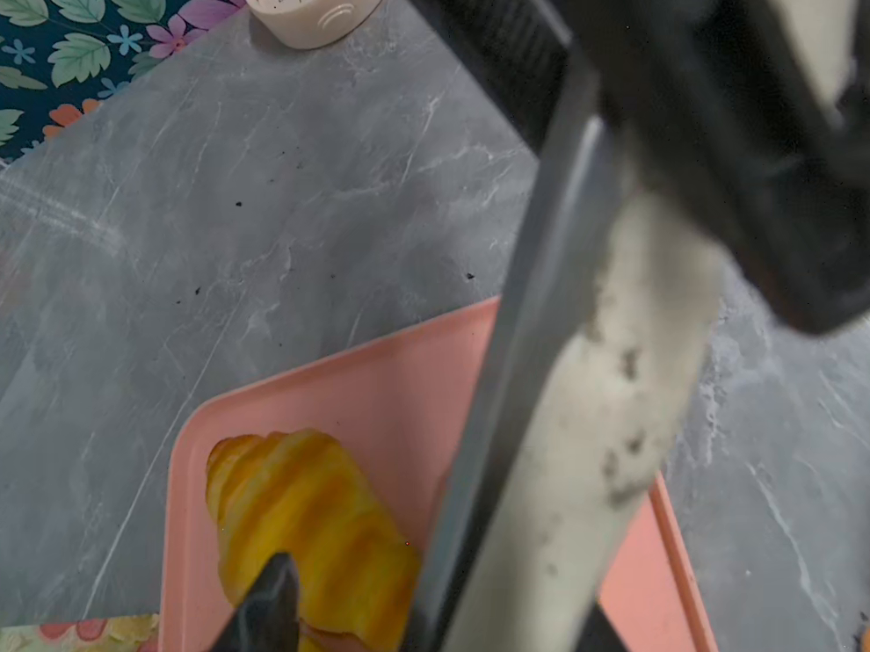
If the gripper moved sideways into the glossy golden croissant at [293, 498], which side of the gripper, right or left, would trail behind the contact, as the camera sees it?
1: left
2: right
2

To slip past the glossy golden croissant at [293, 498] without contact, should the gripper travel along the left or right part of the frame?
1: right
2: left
1

